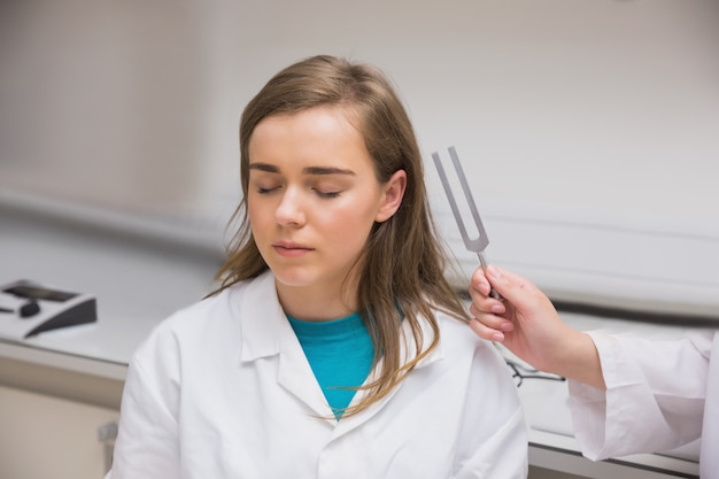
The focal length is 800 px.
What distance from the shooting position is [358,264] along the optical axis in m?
1.13

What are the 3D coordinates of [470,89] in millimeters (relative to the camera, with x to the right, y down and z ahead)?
(226, -307, 1641)

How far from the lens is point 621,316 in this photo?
1559 mm

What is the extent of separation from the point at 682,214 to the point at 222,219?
1.01 metres

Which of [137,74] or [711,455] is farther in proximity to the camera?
[137,74]

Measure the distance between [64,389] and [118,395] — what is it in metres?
0.15

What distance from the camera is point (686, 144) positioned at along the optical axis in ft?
4.81

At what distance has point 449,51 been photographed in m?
1.64

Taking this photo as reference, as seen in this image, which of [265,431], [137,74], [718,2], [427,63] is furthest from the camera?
[137,74]

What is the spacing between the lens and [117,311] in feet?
6.03

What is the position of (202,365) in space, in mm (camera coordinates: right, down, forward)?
(-215, 173, 1102)

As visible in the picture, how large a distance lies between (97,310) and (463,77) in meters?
0.96

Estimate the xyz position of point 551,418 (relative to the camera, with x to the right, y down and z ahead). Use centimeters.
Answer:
(33, 31, 138)

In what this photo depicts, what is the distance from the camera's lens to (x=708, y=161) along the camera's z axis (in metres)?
1.45

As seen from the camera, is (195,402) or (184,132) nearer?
(195,402)

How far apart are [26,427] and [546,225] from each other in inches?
47.4

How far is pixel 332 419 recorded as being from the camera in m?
1.05

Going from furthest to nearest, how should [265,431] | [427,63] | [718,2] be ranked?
[427,63]
[718,2]
[265,431]

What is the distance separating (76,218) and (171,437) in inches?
43.9

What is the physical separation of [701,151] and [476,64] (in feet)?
1.51

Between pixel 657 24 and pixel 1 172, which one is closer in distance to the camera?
pixel 657 24

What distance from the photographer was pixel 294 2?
1.78 metres

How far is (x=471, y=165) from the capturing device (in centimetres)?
166
